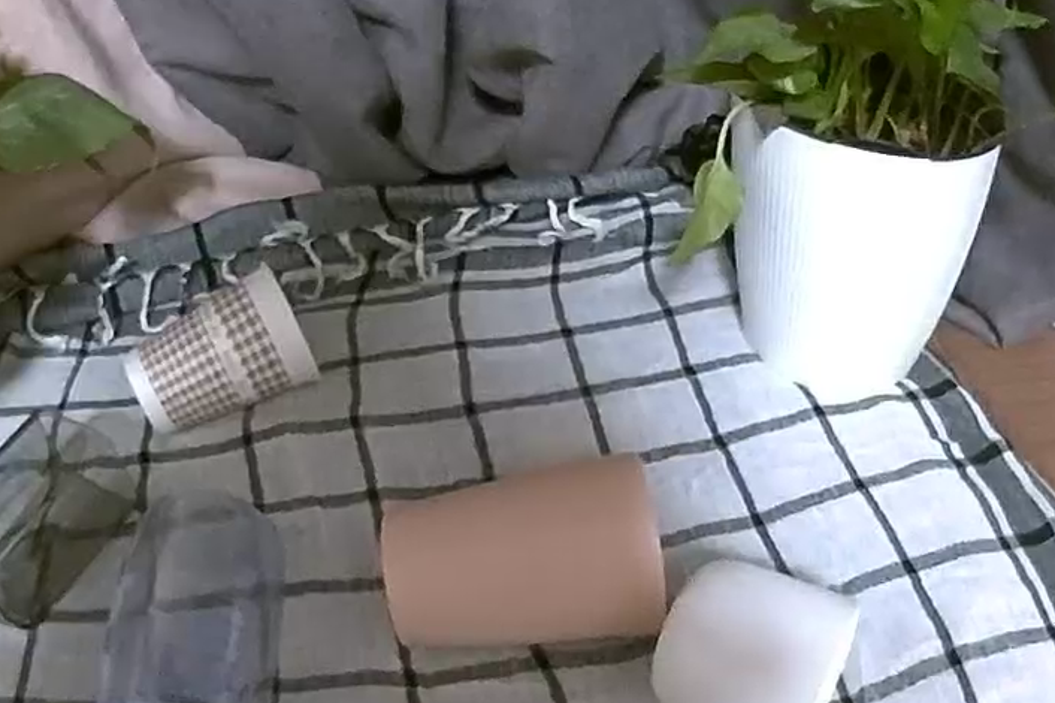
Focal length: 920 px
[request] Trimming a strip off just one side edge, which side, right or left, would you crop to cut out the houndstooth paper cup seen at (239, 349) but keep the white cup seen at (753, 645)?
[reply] left
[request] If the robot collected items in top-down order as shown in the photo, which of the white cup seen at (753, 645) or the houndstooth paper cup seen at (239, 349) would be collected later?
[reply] the white cup
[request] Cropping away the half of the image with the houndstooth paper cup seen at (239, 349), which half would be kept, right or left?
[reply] right
